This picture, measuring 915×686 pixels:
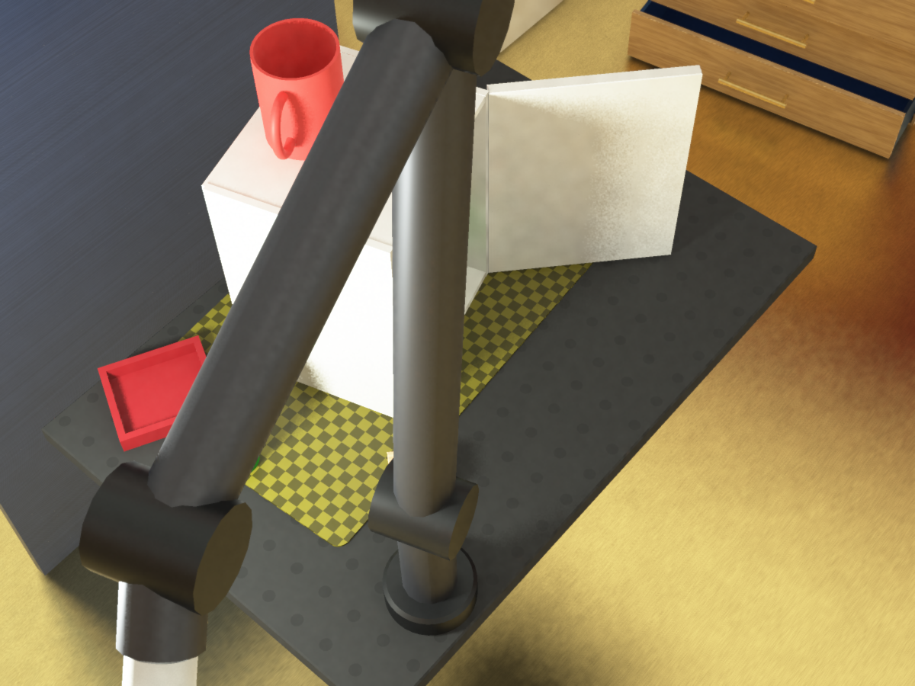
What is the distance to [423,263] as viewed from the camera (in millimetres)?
954

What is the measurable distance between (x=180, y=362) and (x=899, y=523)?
4.367ft

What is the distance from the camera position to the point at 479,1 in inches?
30.75

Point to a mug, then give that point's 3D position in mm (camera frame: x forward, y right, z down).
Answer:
(296, 97), at (1244, -149, -226)

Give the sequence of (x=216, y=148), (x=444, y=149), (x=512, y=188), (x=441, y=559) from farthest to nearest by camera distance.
(x=216, y=148) > (x=512, y=188) > (x=441, y=559) > (x=444, y=149)

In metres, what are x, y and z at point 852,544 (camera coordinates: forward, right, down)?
(2.263, 0.661, 0.338)

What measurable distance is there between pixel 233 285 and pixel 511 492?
0.366 meters

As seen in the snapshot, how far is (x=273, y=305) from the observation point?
2.624ft

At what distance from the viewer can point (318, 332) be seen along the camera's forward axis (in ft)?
2.700

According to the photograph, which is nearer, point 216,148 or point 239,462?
point 239,462

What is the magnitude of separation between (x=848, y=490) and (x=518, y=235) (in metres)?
1.048

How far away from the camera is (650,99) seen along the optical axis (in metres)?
1.393

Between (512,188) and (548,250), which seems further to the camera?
(548,250)

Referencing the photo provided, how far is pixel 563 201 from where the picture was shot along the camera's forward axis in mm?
1510

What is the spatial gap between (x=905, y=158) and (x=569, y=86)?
1613mm

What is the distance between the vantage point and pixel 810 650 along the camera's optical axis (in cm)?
215.8

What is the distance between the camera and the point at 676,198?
152.8 cm

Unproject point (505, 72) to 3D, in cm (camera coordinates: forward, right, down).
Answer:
(180.2, 6.5, -36.2)
